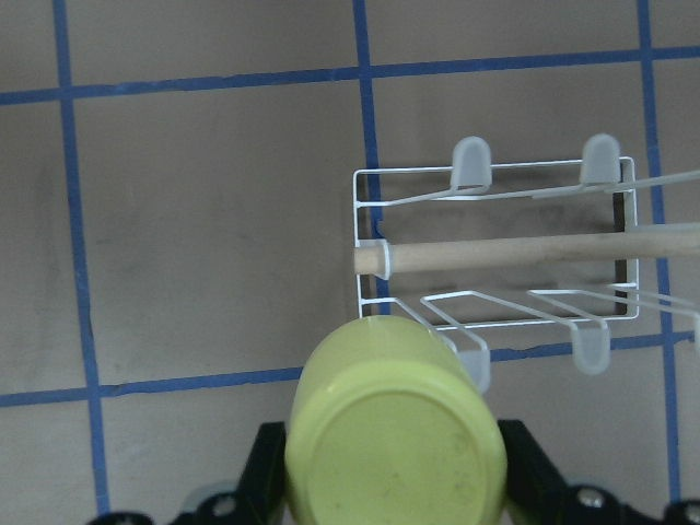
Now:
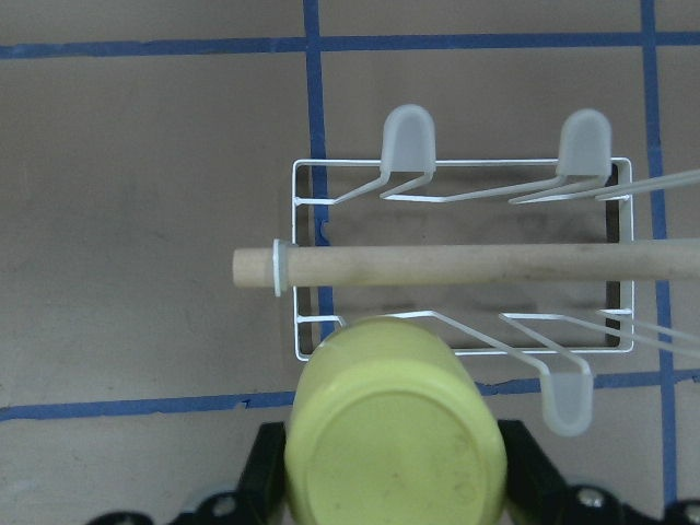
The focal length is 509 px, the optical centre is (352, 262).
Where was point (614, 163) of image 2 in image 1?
[620, 164]
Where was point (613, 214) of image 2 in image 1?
[619, 204]
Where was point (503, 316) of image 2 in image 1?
[531, 293]
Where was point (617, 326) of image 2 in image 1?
[624, 296]
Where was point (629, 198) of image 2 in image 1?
[632, 191]
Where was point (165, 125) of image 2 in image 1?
[244, 145]
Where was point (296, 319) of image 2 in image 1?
[360, 302]
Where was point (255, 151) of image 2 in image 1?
[319, 163]
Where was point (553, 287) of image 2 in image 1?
[571, 267]
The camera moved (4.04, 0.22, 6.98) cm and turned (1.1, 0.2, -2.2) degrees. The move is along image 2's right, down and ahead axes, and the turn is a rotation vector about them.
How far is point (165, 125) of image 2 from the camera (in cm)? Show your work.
In image 1: (244, 145)
Lens distortion: small
Corrected for the turn = (244, 145) rotated by (-1.1, -0.2, 2.2) degrees = (247, 151)
Disparity in x = 247 - 165 = 82 px
Pixels from centre = 247 - 352 = -105 px
Depth = (focal length · move right - pixels from centre · move ahead) / disparity = (509 · 4.04 - (-105) · 6.98) / 82 = (2056.36 - (-732.9)) / 82 = 2789.26 / 82 = 34.0 cm
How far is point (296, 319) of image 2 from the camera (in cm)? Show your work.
In image 1: (360, 302)
Lens distortion: small
Corrected for the turn = (360, 302) rotated by (-1.1, -0.2, 2.2) degrees = (357, 312)
Disparity in x = 357 - 296 = 61 px
Pixels from centre = 357 - 352 = 5 px
Depth = (focal length · move right - pixels from centre · move ahead) / disparity = (509 · 4.04 - 5 · 6.98) / 61 = (2056.36 - 34.9) / 61 = 2021.46 / 61 = 33.1 cm
